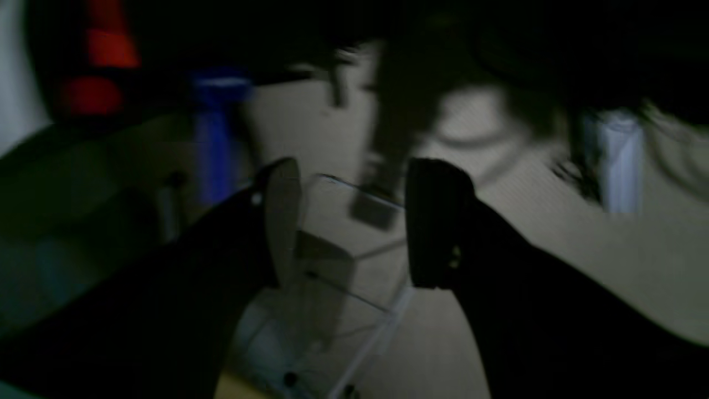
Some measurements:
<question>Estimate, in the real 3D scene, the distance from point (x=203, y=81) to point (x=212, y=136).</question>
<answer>approximately 4.3 cm</answer>
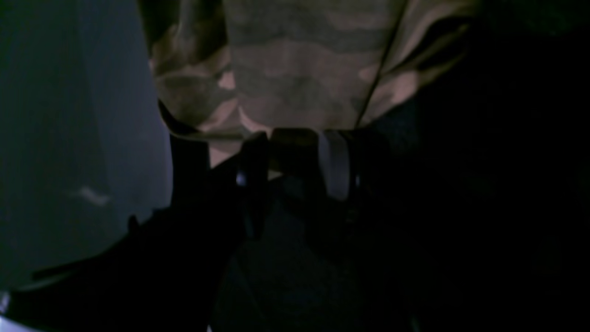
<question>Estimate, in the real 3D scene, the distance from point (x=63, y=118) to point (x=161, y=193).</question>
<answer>approximately 20.6 cm</answer>
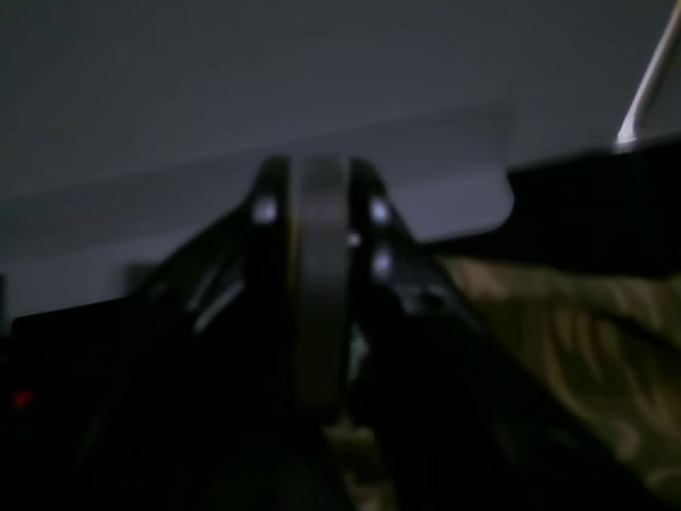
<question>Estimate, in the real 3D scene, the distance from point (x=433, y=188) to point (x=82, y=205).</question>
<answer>approximately 29.1 cm</answer>
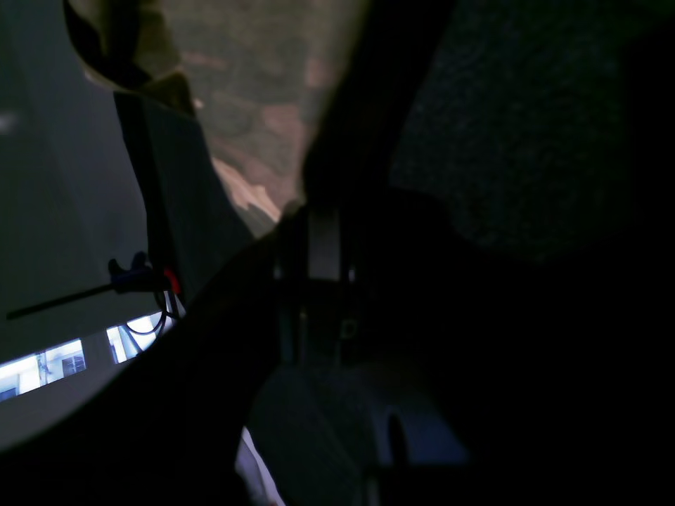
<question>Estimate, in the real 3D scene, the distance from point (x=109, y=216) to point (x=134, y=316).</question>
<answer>approximately 19.6 cm</answer>
